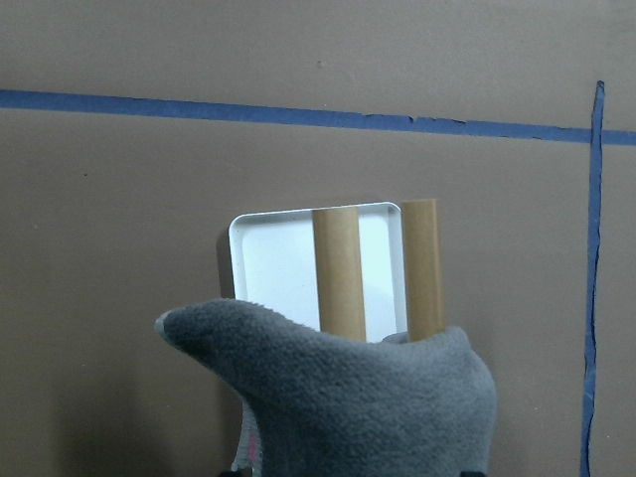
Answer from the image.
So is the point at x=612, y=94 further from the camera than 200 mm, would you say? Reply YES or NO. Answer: YES
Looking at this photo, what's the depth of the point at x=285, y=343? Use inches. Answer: Approx. 5.7 in
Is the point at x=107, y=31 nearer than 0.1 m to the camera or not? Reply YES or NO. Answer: NO
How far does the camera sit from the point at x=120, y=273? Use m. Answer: Approx. 0.261 m
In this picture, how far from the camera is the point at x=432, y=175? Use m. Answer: Approx. 0.294 m
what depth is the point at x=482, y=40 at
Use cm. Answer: Approx. 29.9 cm
